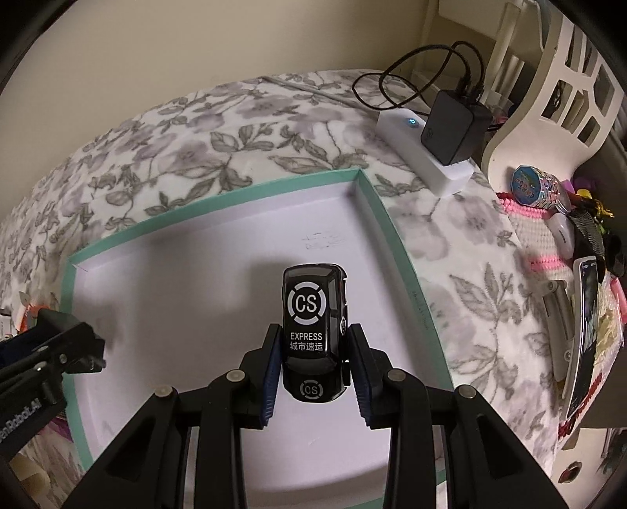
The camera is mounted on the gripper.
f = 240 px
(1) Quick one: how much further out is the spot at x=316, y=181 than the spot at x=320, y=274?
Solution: 6.7 centimetres
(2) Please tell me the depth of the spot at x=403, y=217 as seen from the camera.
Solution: 18.9 centimetres
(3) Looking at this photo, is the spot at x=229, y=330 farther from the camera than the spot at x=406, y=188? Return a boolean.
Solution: false
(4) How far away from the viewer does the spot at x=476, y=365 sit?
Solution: 14.0 centimetres
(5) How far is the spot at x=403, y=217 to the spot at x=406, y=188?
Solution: 3.5 centimetres
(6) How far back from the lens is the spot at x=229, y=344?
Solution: 14.6 centimetres
